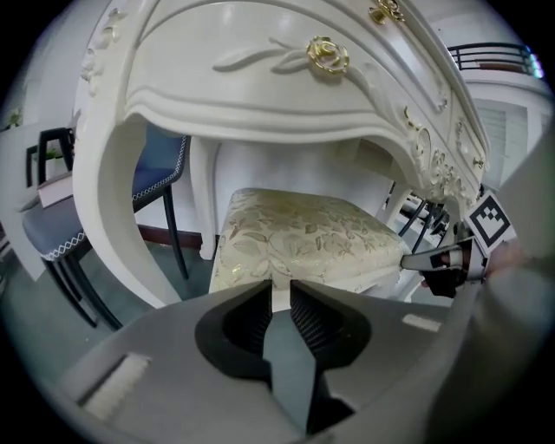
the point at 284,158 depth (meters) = 0.470
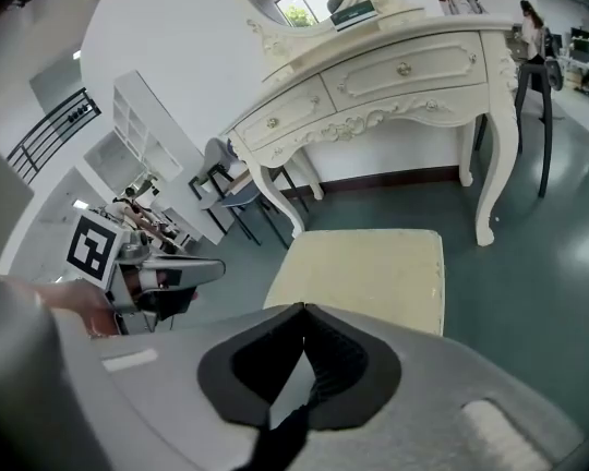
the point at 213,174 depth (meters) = 1.110
